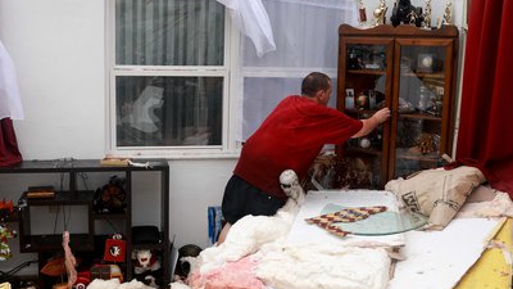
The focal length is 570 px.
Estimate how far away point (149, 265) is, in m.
4.371
